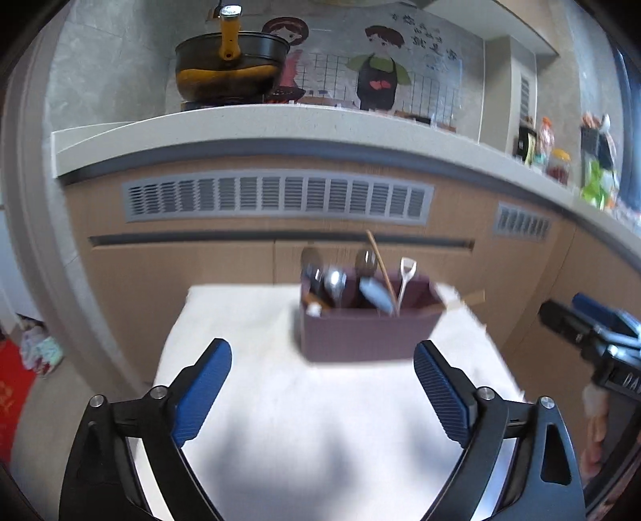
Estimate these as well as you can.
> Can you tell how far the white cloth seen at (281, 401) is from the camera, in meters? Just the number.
0.272
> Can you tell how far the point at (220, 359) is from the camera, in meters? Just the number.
0.097
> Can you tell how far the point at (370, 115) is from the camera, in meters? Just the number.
0.317
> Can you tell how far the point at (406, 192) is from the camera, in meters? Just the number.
0.414
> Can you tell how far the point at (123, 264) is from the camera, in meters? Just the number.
0.408
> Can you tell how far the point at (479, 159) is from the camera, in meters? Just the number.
0.362
